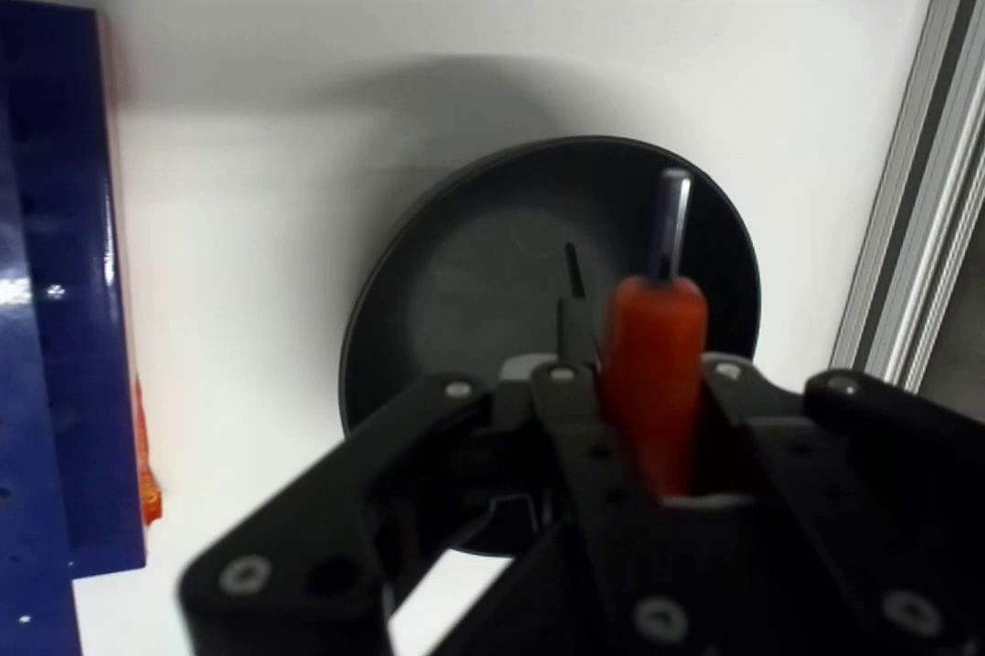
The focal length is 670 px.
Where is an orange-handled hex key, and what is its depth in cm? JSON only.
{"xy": [656, 322], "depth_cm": 12.5}
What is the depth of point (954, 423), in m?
0.113
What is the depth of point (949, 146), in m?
0.331
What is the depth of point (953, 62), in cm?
32.6
